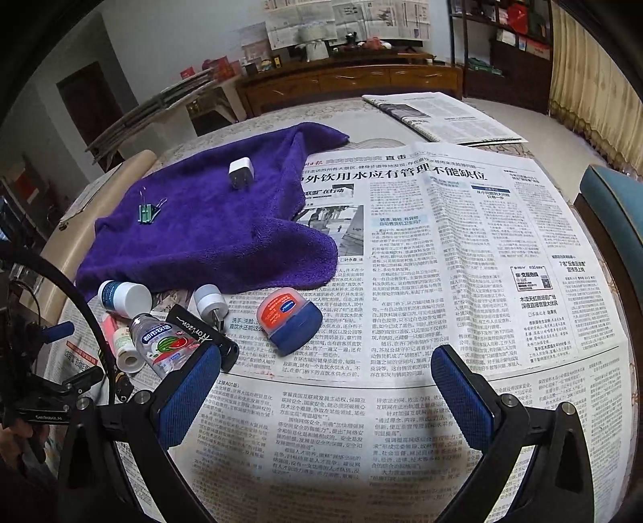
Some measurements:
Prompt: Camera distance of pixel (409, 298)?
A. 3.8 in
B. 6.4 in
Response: B. 6.4 in

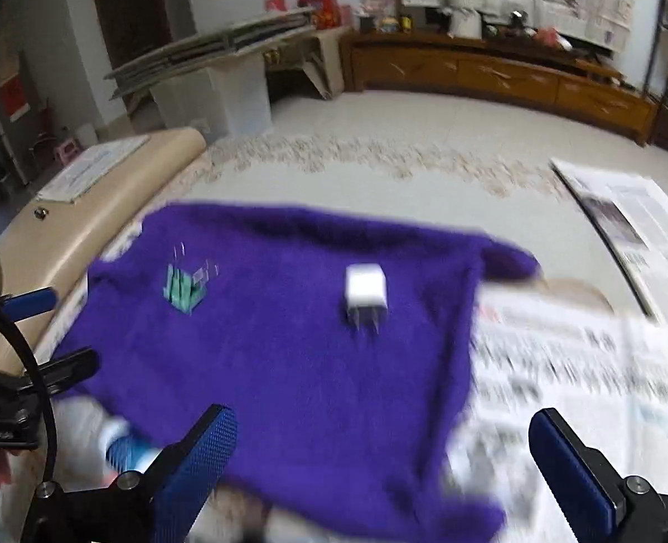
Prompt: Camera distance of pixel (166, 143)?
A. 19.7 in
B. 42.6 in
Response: A. 19.7 in

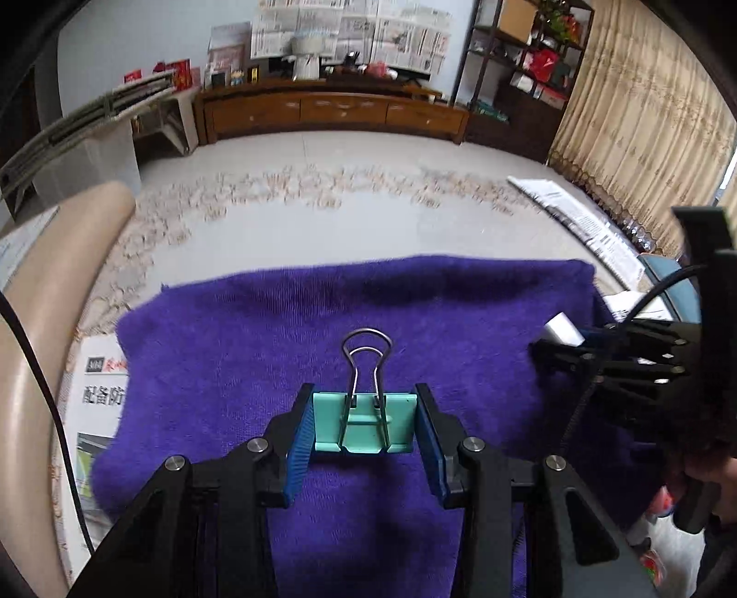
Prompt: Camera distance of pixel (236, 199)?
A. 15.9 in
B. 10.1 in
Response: B. 10.1 in

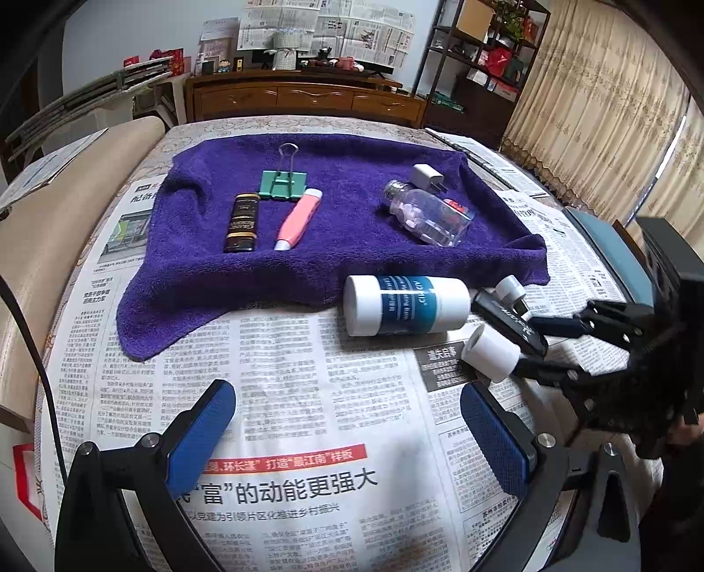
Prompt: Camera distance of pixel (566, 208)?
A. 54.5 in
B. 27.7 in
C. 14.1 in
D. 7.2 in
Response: B. 27.7 in

